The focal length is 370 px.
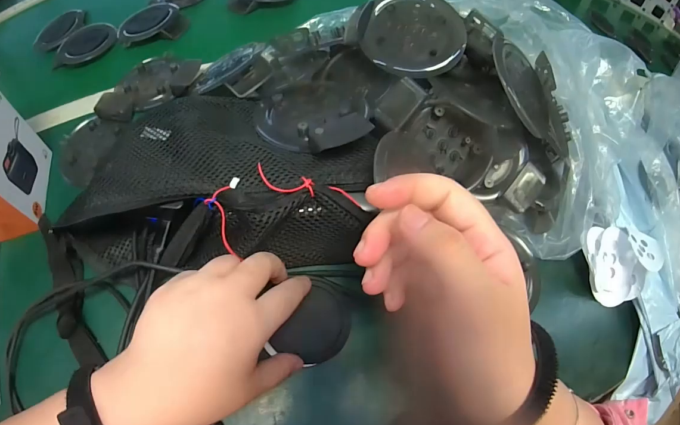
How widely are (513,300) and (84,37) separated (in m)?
0.560

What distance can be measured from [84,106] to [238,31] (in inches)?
11.00

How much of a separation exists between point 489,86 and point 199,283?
29.3 cm

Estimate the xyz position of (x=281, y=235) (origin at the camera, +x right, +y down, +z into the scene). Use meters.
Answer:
(-0.038, 0.015, 0.237)

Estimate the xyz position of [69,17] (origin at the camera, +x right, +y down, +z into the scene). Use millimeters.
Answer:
(-404, -334, 405)

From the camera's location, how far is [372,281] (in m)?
0.181

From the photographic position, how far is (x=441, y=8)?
10.79 inches

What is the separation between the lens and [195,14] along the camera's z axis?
1.477 ft

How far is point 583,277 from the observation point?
0.310m

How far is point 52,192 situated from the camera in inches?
11.06

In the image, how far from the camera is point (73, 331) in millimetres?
219

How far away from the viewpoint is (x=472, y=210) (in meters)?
0.165

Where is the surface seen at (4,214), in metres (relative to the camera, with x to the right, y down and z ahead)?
(-0.299, -0.008, 0.228)

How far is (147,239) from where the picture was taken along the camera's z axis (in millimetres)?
260

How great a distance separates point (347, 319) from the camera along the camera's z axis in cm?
25.9

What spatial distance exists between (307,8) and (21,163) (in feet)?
1.621
